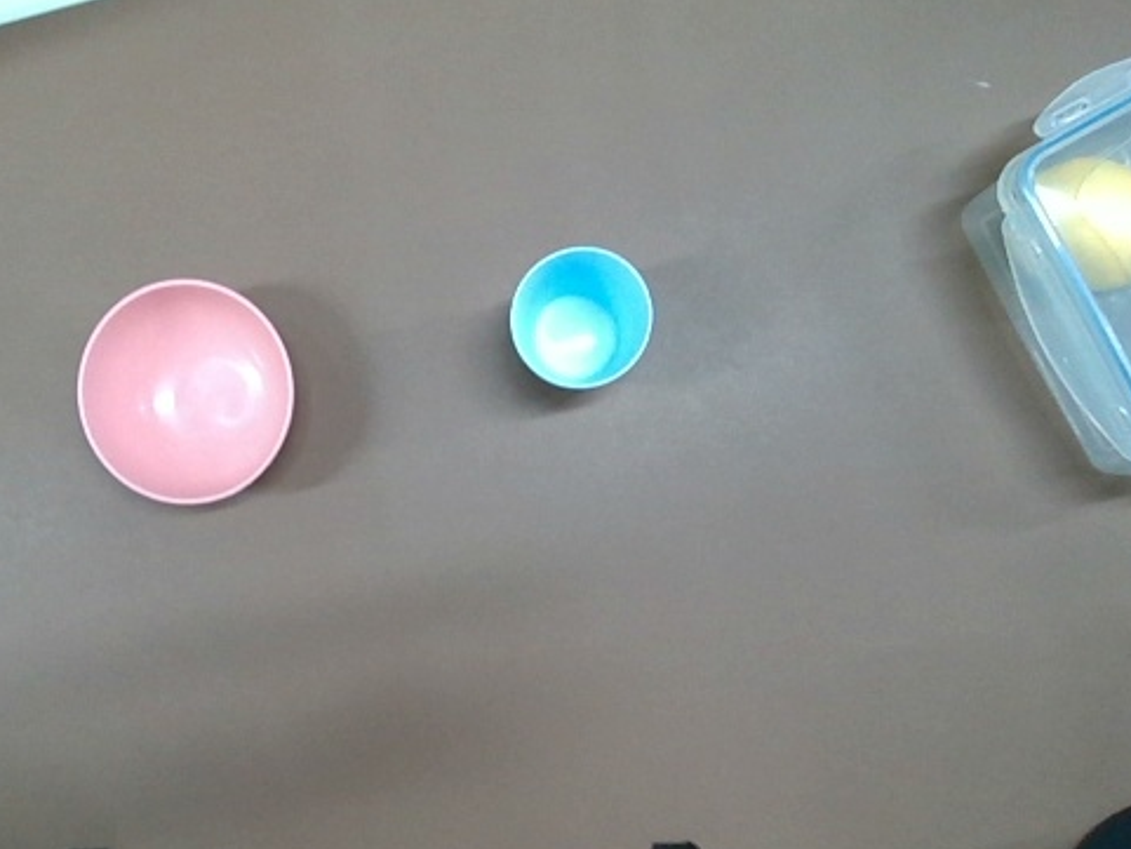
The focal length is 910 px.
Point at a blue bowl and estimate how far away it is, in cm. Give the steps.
Position in the image: (579, 311)
Edge pixels: (581, 248), (581, 389)
Span in pixels = 389 - 248 = 141 px
True span: about 8.6 cm
Depth = focal length * true span / span in pixels = 910 * 8.6 / 141 = 55.5 cm
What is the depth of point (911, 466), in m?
0.56
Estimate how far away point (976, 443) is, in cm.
55.8
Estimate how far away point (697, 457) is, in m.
0.57
